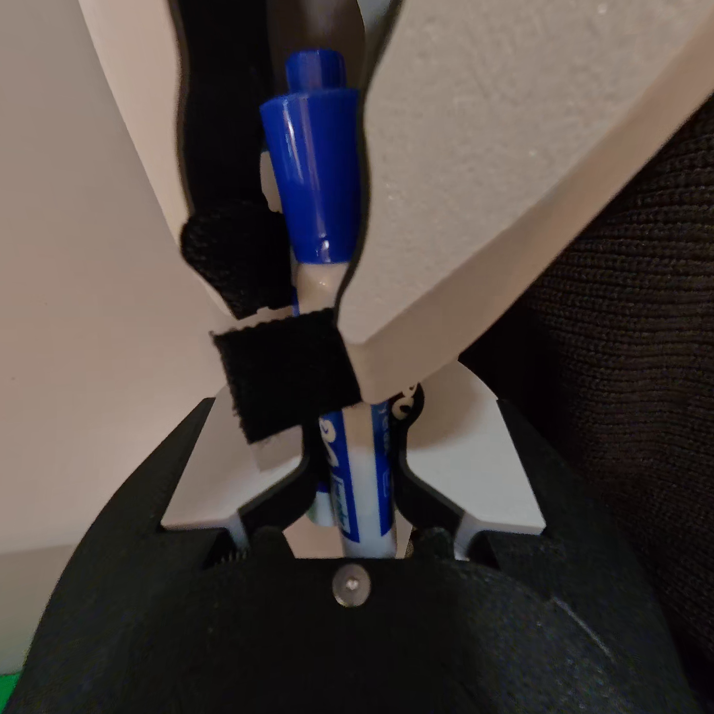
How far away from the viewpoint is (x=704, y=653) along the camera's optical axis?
0.497ft

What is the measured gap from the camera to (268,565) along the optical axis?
0.052 m

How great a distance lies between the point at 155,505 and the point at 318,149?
73 millimetres

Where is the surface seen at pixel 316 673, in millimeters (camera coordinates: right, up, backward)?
(-5, -41, -41)

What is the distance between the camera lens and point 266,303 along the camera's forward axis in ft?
0.222

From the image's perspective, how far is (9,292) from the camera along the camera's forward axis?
117 mm

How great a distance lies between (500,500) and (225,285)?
2.77 inches

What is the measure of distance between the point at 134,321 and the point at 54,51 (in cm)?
8.3

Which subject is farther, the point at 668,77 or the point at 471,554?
the point at 471,554

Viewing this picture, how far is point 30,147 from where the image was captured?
0.106 meters

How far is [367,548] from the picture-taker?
0.089 meters

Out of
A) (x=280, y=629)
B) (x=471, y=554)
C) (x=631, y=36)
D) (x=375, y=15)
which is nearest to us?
(x=631, y=36)

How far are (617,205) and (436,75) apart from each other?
158 mm

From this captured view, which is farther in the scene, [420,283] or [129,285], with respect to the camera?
[129,285]

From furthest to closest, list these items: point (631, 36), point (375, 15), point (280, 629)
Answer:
point (375, 15) > point (280, 629) > point (631, 36)

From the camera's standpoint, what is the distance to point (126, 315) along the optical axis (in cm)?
12.8

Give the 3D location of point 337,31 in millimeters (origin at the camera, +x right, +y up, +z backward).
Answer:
(-5, 76, -77)

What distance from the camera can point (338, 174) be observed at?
52 millimetres

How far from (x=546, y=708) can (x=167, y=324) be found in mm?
148

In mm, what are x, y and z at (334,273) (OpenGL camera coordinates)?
(-4, 16, -62)

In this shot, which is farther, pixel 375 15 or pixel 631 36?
pixel 375 15

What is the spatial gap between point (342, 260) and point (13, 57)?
0.128 m

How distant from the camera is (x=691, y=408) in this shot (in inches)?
5.85
